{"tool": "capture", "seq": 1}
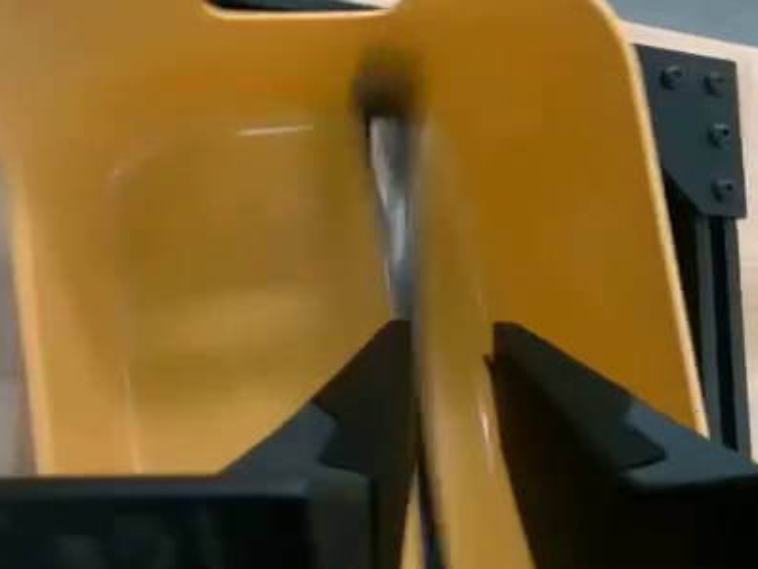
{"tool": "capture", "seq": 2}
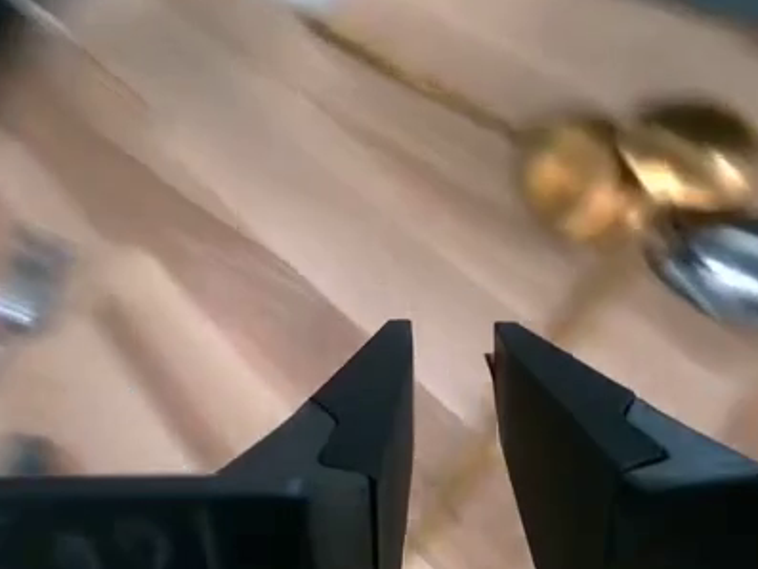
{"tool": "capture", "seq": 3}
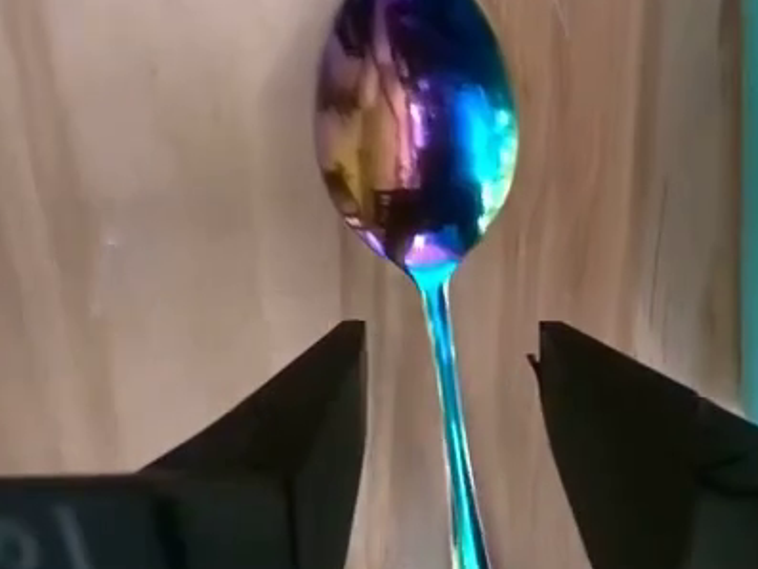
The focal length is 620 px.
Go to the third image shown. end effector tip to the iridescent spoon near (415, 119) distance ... 3.9cm
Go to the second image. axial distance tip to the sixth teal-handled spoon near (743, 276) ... 9.3cm
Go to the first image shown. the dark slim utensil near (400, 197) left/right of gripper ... Left
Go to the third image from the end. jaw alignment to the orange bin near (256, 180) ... Left 5.6cm, up 0.4cm
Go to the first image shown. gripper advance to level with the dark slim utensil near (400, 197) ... 9.7cm
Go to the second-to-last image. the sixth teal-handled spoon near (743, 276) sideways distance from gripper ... Right 10.4cm
